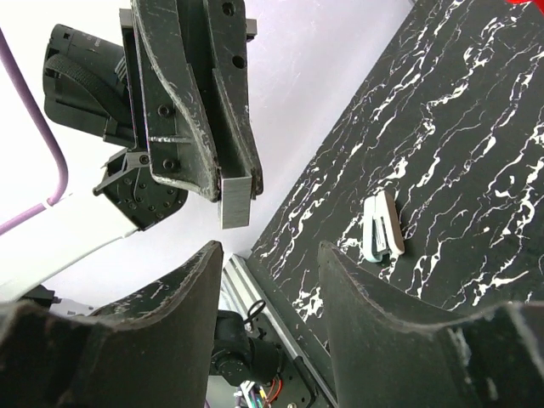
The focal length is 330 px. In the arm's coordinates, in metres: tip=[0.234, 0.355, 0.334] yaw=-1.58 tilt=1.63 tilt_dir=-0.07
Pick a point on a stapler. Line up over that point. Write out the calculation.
Stapler: pixel (391, 223)
Going straight down, the gripper lands at: (531, 394)
Gap right in the image ≈ -0.057 m
Gap up in the image ≈ 0.222 m
Image right, in the arm's axes = (cos(yaw), sin(yaw)) = (cos(-1.58), sin(-1.58)) = (-0.009, -1.000)
Image up, in the arm's axes = (-sin(yaw), cos(yaw)) = (1.000, -0.009)
Move = gap right * image right + gap up * image up = -0.057 * (-0.009, -1.000) + 0.222 * (1.000, -0.009) = (0.223, 0.055) m
New position = tip + move = (0.234, 0.355) + (0.223, 0.055) = (0.457, 0.410) m
Distance to move = sqrt(0.223^2 + 0.055^2) = 0.230 m
Lined up before moving (within 0.02 m)? 0.230 >= 0.02, so no
